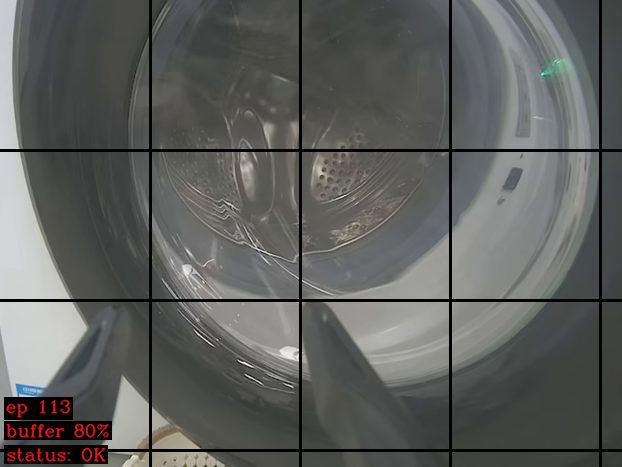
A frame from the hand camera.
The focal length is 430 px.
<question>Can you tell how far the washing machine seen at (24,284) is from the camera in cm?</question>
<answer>39.4</answer>
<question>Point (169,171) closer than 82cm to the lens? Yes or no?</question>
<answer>yes</answer>
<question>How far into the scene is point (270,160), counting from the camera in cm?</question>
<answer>43.1</answer>
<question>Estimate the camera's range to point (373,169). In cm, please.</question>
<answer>44.6</answer>
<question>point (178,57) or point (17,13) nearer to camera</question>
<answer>point (17,13)</answer>
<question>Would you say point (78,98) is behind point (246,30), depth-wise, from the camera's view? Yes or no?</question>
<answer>no</answer>
